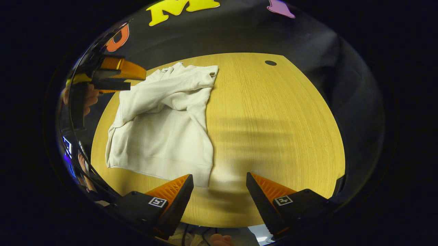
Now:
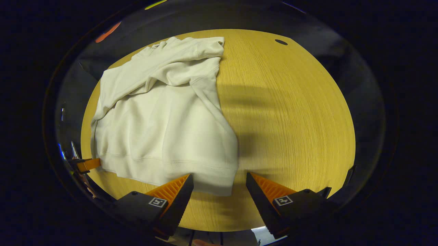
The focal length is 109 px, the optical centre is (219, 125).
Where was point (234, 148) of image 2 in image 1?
[210, 154]
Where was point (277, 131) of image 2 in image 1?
[246, 144]
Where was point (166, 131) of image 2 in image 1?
[169, 140]
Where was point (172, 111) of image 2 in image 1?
[174, 127]
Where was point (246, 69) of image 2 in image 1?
[230, 96]
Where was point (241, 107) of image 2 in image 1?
[221, 127]
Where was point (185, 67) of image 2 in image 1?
[185, 95]
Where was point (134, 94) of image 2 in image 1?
[149, 113]
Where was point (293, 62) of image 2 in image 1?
[276, 84]
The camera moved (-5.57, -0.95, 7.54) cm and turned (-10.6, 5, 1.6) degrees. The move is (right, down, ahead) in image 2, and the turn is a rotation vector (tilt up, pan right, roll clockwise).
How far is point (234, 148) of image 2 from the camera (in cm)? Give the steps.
In image 1: (210, 154)
Lens distortion: small
Corrected for the turn = (210, 154) rotated by (10.6, -5, -1.6) degrees = (201, 134)
Shift in x = 201 - 234 = -33 px
Pixels from centre = 201 - 219 = -18 px
Depth = (focal length · move right - pixels from centre · move ahead) / shift = (109 · (-5.57) - (-18) · 7.54) / (-33) = (-607.13 - (-135.72)) / (-33) = -471.41 / (-33) = 14.3 cm
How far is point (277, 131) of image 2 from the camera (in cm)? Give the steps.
In image 1: (246, 144)
Lens distortion: too large to triangulate
Estimated depth ≈ 16.0 cm
